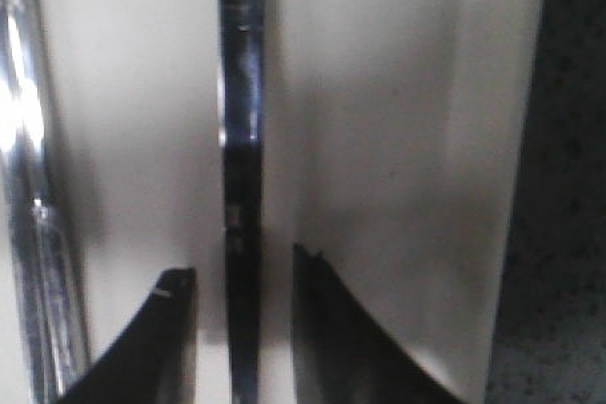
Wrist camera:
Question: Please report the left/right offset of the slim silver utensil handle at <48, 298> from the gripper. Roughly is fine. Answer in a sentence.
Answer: Compared with the fingertips, the slim silver utensil handle at <48, 298> sits off to the side by 0.04 m left.

